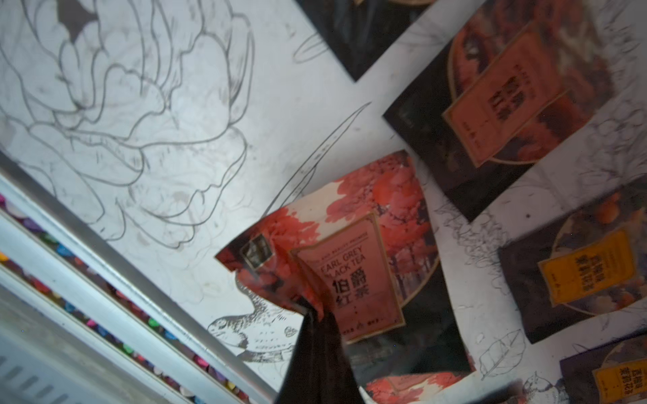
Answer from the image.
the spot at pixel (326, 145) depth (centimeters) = 11.7
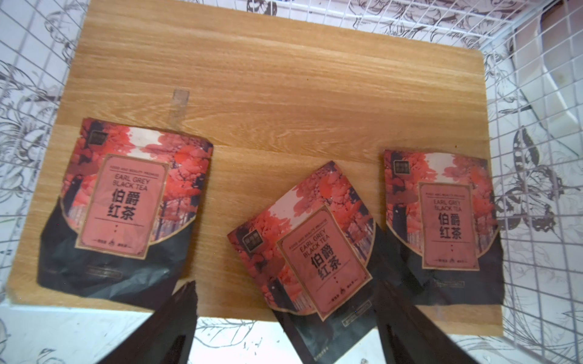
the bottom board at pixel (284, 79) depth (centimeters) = 14.7
